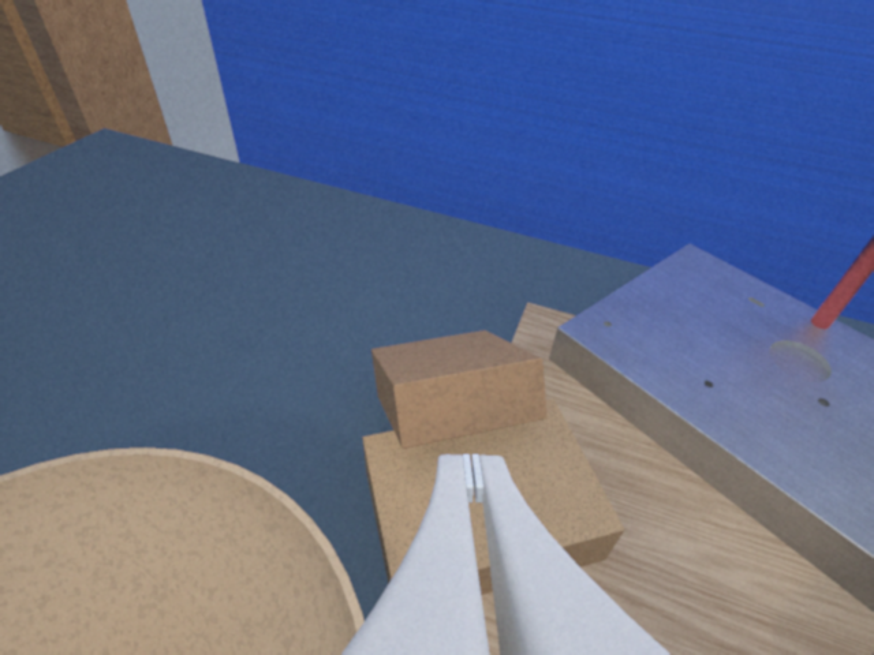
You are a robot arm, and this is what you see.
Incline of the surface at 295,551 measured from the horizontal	60 degrees
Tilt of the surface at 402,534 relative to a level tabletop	0 degrees
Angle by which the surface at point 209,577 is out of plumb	45 degrees
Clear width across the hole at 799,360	1.4 in
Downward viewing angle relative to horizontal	44 degrees
